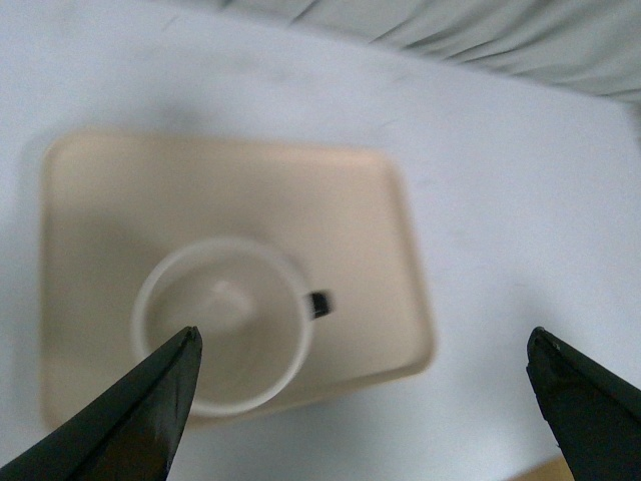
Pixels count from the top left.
Locate a mug with one point. Return JSON. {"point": [222, 323]}
Any idea how far the surface at (444, 275) is from the surface at (553, 380), in inches? Return JSON. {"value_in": 13.1}
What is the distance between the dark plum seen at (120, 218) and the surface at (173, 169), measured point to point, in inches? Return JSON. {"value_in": null}
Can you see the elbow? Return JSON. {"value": false}
distance camera the surface at (293, 66)
Answer in inches. Return JSON. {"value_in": 16.6}
